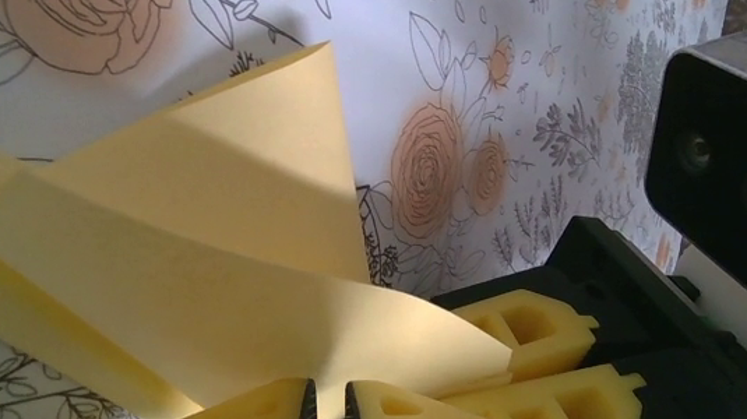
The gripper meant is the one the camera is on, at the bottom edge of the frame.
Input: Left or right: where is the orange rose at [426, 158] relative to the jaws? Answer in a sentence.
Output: To bring the tool in line with the orange rose at [426, 158], nudge it right.
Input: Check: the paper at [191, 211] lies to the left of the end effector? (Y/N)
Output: Y
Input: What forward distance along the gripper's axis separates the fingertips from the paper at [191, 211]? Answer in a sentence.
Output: Counting only the direction the gripper points, the paper at [191, 211] is ahead of the jaw tips by 15mm.
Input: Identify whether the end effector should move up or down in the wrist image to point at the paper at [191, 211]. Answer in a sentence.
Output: The gripper, to aim squarely at the paper at [191, 211], must move in the image up.
